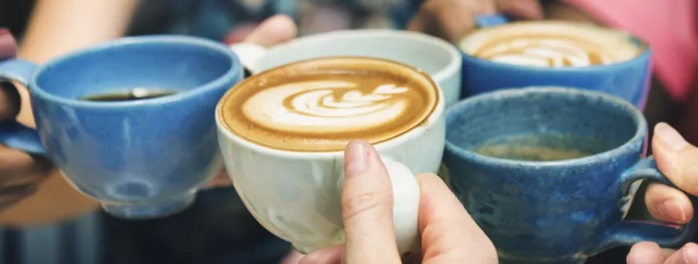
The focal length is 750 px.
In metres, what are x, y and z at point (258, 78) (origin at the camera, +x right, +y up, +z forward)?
(-0.06, 0.03, 0.46)

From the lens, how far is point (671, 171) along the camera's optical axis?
401 millimetres

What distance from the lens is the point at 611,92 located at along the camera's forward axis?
0.49 metres

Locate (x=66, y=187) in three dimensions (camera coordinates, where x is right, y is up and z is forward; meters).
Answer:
(-0.27, -0.05, 0.71)

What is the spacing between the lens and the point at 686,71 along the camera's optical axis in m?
0.71

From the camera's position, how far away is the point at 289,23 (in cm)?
60

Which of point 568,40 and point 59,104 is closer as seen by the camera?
point 59,104

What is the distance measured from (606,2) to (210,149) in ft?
1.36

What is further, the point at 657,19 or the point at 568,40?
the point at 657,19

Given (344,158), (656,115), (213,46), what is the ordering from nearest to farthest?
(344,158) → (213,46) → (656,115)

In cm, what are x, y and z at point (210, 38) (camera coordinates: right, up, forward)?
(-16, 11, 87)

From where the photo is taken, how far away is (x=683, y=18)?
28.0 inches

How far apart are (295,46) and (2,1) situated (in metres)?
0.49

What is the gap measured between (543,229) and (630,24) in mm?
350

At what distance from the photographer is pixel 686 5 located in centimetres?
71

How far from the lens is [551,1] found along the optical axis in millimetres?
739

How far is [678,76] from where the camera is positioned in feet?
2.29

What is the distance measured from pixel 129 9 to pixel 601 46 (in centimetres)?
50

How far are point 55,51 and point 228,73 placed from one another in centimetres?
32

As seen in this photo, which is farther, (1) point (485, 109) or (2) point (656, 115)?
(2) point (656, 115)

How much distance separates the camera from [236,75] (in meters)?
0.46

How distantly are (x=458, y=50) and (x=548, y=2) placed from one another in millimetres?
268

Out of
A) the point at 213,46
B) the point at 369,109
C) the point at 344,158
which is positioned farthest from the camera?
the point at 213,46
